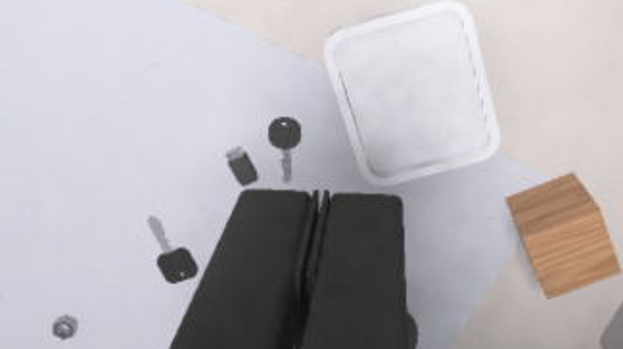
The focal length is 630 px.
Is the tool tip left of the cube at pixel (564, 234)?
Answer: yes
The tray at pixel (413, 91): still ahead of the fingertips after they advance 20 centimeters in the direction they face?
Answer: yes
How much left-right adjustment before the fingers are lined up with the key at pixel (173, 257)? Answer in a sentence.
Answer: For the fingers to line up with the key at pixel (173, 257), the hand should shift 15.6 centimeters left.
